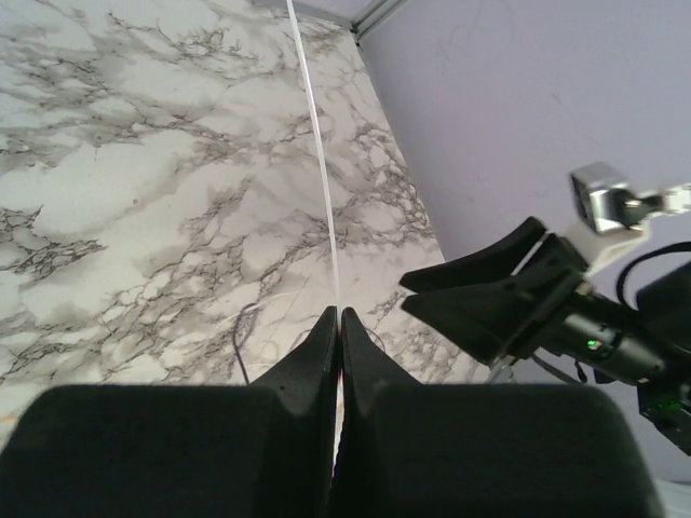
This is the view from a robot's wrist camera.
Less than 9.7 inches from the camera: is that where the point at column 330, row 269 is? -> No
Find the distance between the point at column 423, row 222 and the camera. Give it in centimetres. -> 77.6 centimetres
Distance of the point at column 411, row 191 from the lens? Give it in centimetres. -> 78.0 centimetres
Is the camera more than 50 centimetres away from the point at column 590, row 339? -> No
